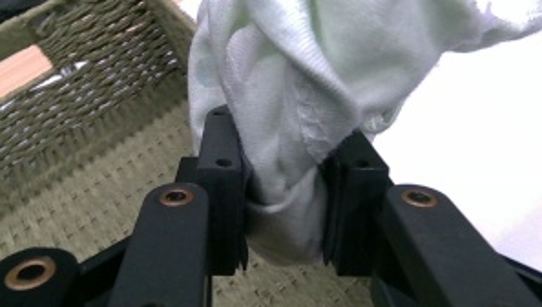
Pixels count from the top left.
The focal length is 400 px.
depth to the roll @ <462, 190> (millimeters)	roll not found
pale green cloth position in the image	<316, 30>
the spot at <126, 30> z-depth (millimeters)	296
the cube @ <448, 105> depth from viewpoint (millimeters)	can't see any cube
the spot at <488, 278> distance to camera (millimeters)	59
